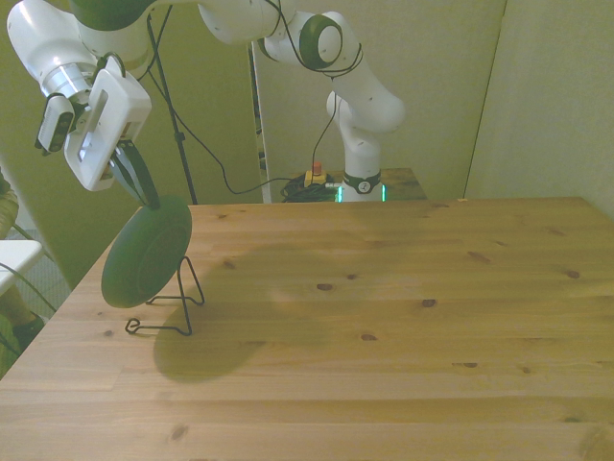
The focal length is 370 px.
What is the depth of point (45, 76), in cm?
50.5
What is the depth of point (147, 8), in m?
0.523
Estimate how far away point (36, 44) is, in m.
0.505
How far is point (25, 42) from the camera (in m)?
0.507
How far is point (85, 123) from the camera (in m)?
0.528
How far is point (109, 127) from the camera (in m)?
0.501
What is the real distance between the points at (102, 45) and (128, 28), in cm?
5.0
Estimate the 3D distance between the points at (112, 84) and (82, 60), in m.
0.100
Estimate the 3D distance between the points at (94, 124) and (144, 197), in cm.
12.5
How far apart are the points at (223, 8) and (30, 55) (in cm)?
29.6
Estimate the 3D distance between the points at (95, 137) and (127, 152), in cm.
5.4
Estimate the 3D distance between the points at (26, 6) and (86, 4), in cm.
11.7
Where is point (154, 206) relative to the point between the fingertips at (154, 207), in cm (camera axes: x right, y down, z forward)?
0.3, -0.2, -0.8
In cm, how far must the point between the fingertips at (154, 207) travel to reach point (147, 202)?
1.6
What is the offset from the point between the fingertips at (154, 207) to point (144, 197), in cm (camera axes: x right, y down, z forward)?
-1.0, -1.4, -1.3
